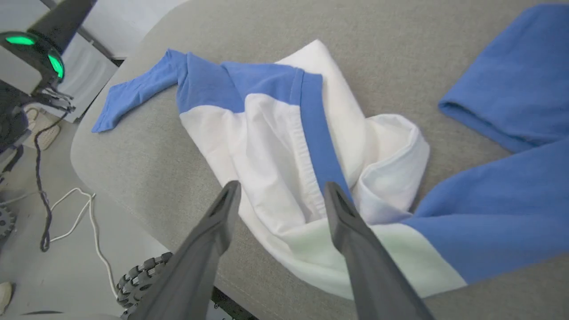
The picture puts the spot at pixel (274, 76) at a depth of 19.2 cm.
Seen from the camera, the spot at pixel (520, 194) lies at a depth of 13.5 cm.
The camera depth at the spot at pixel (202, 33) is 38.1 cm.
For the spot at pixel (210, 194) versus the spot at pixel (262, 141), closer to the camera is the spot at pixel (262, 141).
Comparing how far the spot at pixel (83, 162) and the spot at pixel (501, 25) are from the camera, the farther is the spot at pixel (83, 162).
The actual distance between the spot at pixel (501, 25) and the spot at pixel (83, 162) is close to 57.9 cm.
